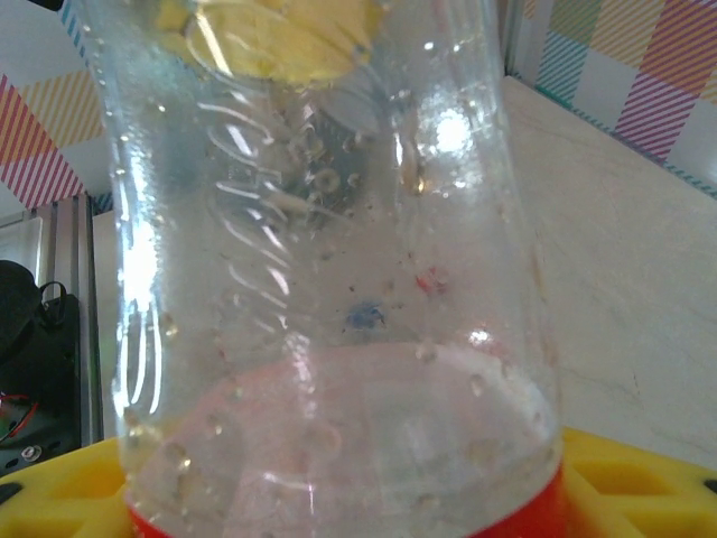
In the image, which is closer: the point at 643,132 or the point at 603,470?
the point at 603,470

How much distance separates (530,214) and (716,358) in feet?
0.75

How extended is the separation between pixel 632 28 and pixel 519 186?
0.836 feet

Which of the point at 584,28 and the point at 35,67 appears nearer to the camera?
the point at 35,67

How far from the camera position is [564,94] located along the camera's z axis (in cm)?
69.7

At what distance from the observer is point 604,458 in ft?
0.23

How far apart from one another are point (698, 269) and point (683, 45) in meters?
0.27

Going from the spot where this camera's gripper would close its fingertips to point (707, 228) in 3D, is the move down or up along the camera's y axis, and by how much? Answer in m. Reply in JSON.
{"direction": "up", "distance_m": 0.082}

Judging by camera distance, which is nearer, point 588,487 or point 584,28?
point 588,487

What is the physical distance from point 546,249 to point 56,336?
0.54 metres

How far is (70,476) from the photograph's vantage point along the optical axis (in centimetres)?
6.5

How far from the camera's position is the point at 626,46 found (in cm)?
57.5

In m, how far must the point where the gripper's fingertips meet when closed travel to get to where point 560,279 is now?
0.43

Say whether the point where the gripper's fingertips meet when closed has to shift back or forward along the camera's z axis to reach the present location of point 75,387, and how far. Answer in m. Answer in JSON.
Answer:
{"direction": "forward", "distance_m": 0.336}

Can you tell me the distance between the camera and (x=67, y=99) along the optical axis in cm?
56.6

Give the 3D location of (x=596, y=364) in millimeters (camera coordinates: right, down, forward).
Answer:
(219, 85, 394)

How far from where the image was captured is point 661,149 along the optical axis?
0.58 m

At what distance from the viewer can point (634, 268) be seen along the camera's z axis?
0.46m

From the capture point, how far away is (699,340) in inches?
15.70

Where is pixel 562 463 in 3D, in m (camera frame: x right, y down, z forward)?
(0.033, 0.030, 0.068)

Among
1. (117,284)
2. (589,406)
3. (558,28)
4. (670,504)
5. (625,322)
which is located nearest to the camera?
(670,504)

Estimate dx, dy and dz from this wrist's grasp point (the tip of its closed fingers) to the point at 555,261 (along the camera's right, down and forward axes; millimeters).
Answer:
(217, -45, 383)

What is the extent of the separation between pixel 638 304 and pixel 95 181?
721mm

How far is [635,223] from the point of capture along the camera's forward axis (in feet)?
1.64

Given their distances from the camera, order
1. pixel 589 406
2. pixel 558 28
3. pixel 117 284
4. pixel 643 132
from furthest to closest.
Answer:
pixel 558 28 > pixel 643 132 > pixel 117 284 > pixel 589 406

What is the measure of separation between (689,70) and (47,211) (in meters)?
0.86

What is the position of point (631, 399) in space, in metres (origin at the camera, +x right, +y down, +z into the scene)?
(0.236, 0.109, 0.370)
